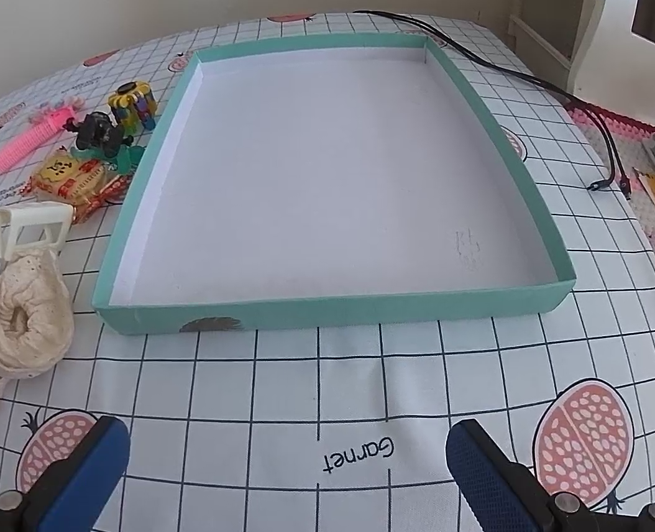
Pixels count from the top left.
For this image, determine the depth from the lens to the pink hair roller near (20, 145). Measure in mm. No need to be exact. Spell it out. two hundred seventy-nine millimetres
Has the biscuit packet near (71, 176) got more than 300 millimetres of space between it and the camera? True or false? false
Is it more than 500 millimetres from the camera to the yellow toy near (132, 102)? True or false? false
